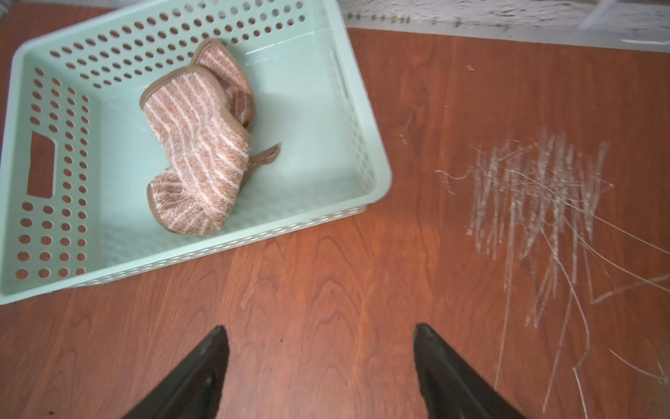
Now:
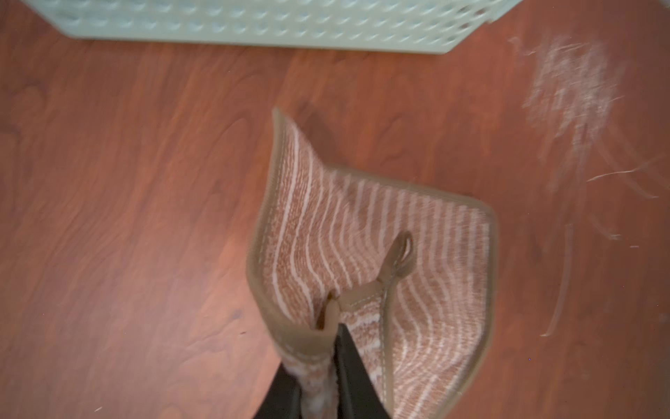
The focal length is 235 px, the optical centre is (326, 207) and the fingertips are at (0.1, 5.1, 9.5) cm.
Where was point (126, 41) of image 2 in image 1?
[130, 276]
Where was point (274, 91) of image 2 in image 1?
[222, 284]
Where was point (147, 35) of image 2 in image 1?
[138, 273]
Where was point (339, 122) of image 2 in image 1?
[274, 296]
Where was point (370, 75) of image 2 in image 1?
[296, 250]
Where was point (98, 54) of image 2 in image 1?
[117, 288]
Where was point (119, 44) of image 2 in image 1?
[127, 279]
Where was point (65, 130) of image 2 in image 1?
[98, 345]
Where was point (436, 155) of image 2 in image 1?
[368, 309]
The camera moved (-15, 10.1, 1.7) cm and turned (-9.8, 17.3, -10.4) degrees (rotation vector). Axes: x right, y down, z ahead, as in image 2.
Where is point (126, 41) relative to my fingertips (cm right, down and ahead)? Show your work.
Same point in image 1: (130, 276)
Lens distortion: small
Without the rotation = (130, 276) rotated by (9.8, -17.3, 10.4) degrees = (-38, 195)
Disparity in x = -38 - 126 = -164 px
Pixels from centre = -38 - 326 = -364 px
Depth = (focal length * move right - pixels from centre * move ahead) / disparity = (235 * (-15) - (-364) * 1.7) / (-164) = (-3525 - (-618.8)) / (-164) = -2906.2 / (-164) = 17.7 cm
Right of the camera ~ -15.2 cm
Down from the camera ~ -11.7 cm
From the fingertips = (right, down, depth) - fingertips = (-15.2, -11.7, 17.7) - (0.1, 5.1, 9.5) = (-15.3, -16.8, 8.2) cm
Is that point where the fingertips would close? no
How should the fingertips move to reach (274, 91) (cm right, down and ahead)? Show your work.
Same point in image 1: (222, 284)
Lens distortion: small
Without the rotation = (222, 284) rotated by (9.8, -17.3, 10.4) degrees = (116, 223)
Disparity in x = 116 - 274 = -158 px
Pixels from centre = 116 - 326 = -210 px
Depth = (focal length * move right - pixels from centre * move ahead) / disparity = (235 * (-15) - (-210) * 1.7) / (-158) = (-3525 - (-357)) / (-158) = -3168 / (-158) = 20.1 cm
Right of the camera ~ -4.4 cm
Down from the camera ~ -9.2 cm
From the fingertips = (right, down, depth) - fingertips = (-4.4, -9.2, 20.1) - (0.1, 5.1, 9.5) = (-4.5, -14.3, 10.6) cm
Is that point where the fingertips would close? no
